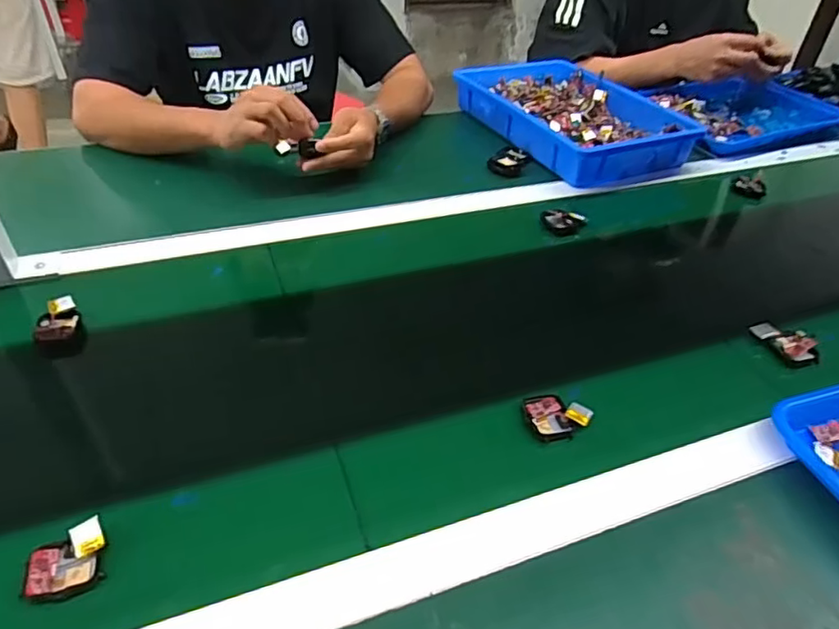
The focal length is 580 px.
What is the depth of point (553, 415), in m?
0.50
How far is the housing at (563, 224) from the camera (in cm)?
76.1
